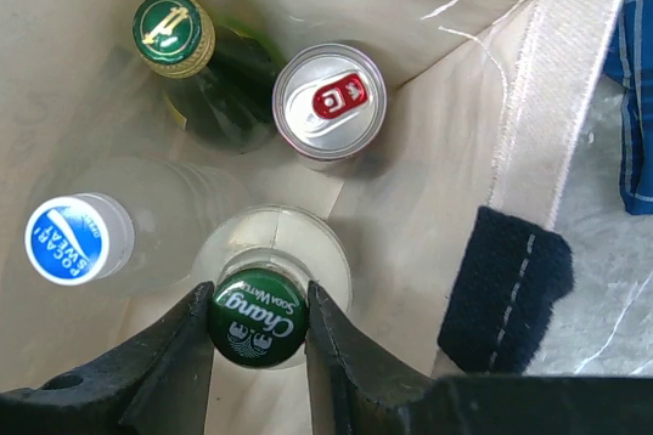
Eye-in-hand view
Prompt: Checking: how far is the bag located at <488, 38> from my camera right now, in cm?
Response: Around 13.1 cm

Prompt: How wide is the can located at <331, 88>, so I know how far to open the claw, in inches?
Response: Around 2.1 in

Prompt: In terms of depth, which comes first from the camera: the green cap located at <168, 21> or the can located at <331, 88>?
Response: The green cap

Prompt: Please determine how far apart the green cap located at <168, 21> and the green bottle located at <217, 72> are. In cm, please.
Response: Around 4.4 cm

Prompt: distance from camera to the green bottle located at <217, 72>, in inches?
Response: Around 8.2 in

